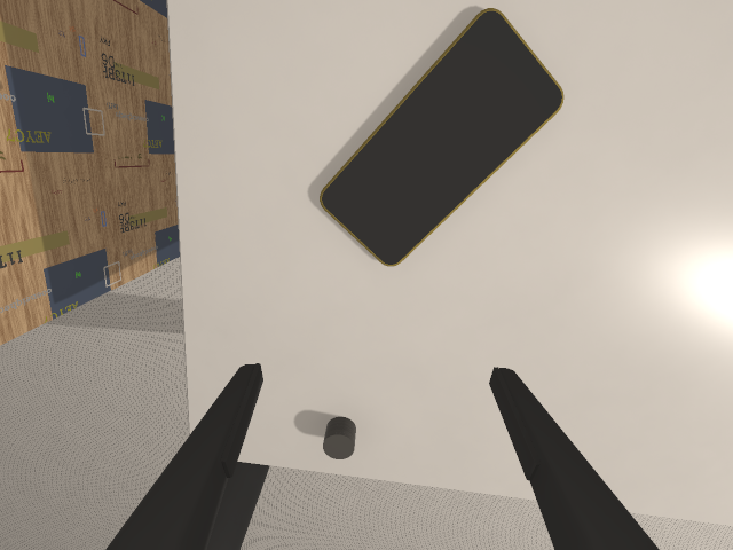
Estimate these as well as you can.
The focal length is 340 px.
* **relative depth the surface at <212, 205> wrt the surface at <549, 62>:** 0.037 m
* **the cylinder at <339, 438> ↔ the phone at <443, 139> distance:** 0.247 m
* **distance camera to the cylinder at <339, 438>:** 0.290 m
* **proximity winner the surface at <684, 485> vs the phone at <443, 139>:** the phone at <443, 139>
* **farther object (the surface at <506, 167> | the surface at <78, 346>):** the surface at <78, 346>
* **measured depth of the surface at <521, 163>:** 0.234 m
* **the surface at <700, 64> observed depth:** 0.211 m
